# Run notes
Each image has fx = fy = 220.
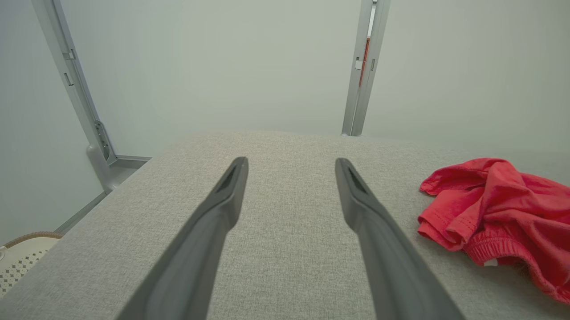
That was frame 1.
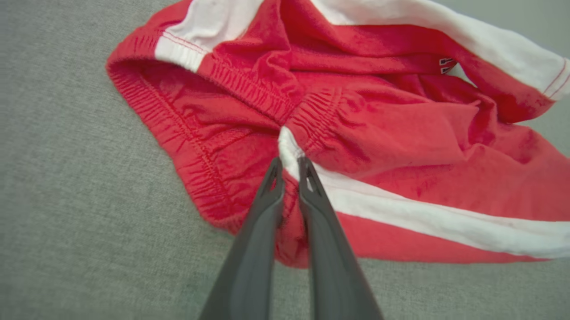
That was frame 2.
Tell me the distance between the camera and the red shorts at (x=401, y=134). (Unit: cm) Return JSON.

{"estimate_cm": 11.8}

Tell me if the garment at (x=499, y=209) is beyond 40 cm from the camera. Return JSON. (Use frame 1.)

{"estimate": false}

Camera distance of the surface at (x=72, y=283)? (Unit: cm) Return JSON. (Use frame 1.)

{"estimate_cm": 19.7}

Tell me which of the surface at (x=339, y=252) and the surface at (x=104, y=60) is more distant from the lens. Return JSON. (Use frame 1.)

{"estimate": "surface at (x=104, y=60)"}

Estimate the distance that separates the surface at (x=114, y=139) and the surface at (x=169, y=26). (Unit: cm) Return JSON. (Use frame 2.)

{"estimate_cm": 6.7}

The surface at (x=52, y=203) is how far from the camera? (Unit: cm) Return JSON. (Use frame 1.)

{"estimate_cm": 55.1}

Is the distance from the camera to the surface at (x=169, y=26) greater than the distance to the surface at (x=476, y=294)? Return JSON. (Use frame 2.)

{"estimate": false}

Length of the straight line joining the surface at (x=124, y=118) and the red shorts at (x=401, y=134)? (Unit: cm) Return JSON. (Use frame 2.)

{"estimate_cm": 15.2}

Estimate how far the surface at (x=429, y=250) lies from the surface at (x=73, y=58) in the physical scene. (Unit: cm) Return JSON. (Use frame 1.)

{"estimate_cm": 119.0}

